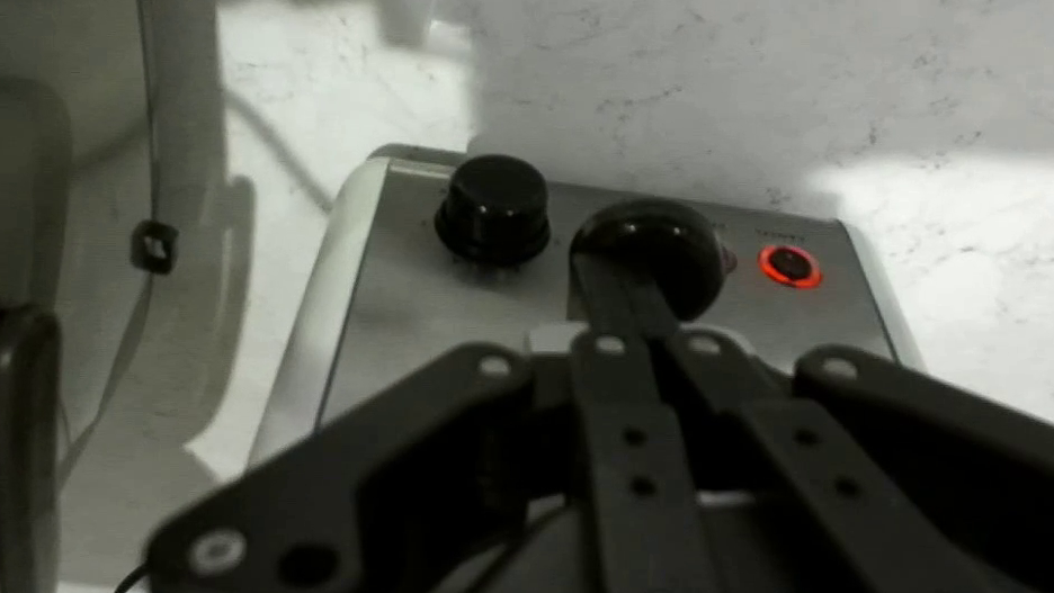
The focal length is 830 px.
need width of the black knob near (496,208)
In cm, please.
Close to 2.8 centimetres.
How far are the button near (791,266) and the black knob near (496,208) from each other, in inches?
Approximately 3.2 inches.
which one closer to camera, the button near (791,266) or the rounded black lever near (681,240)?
The rounded black lever is closer to the camera.
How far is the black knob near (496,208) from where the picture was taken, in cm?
20.0 centimetres or so.
